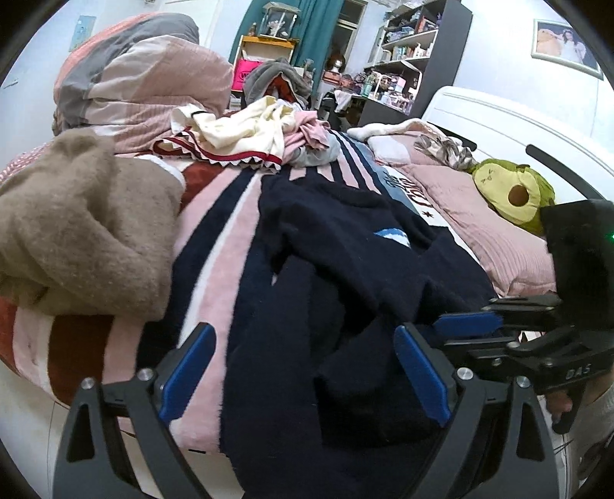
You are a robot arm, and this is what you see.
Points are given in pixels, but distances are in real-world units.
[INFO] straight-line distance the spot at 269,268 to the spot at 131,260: 0.150 m
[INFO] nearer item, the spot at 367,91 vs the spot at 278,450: the spot at 278,450
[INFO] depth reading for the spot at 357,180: 0.610 m
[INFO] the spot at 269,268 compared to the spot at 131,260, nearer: the spot at 131,260
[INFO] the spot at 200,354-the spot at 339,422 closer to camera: the spot at 200,354
